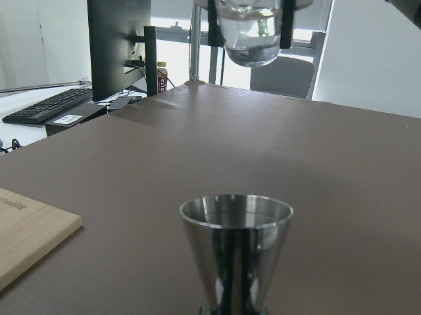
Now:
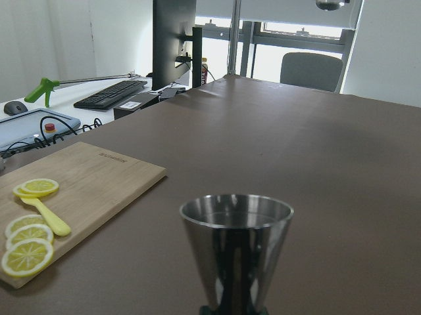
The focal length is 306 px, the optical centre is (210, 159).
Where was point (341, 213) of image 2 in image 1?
[326, 276]
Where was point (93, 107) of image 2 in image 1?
[26, 122]
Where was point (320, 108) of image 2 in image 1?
[292, 119]
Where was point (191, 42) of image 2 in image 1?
[143, 44]
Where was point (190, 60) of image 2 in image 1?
[143, 64]
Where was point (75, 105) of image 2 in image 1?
[4, 120]
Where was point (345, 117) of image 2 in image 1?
[321, 128]
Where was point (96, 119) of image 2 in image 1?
[14, 141]
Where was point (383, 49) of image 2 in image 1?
[354, 52]
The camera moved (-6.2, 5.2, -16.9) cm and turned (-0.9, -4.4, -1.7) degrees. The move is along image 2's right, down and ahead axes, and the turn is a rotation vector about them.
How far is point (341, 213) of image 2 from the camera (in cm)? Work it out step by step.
In image 1: (326, 276)
Lens distortion: small
Corrected for the turn = (326, 276) rotated by (0.9, 4.4, 1.7) degrees = (349, 278)
Parallax in y = 278 - 213 = 65 px
Pixels from centre = 278 - 159 = 119 px
Depth = (focal length · move down - pixels from centre · move ahead) / parallax = (306 · 5.2 - 119 · (-16.9)) / 65 = (1591.2 - (-2011.1)) / 65 = 3602.3 / 65 = 55.4 cm
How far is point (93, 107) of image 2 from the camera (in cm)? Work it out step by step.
In image 1: (26, 122)
Lens distortion: small
Corrected for the turn = (26, 122) rotated by (0.9, 4.4, 1.7) degrees = (57, 114)
Parallax in x = 57 - 93 = -36 px
Pixels from centre = 57 - 210 = -153 px
Depth = (focal length · move right - pixels from centre · move ahead) / parallax = (306 · (-6.2) - (-153) · (-16.9)) / (-36) = (-1897.2 - 2585.7) / (-36) = -4482.9 / (-36) = 124.5 cm
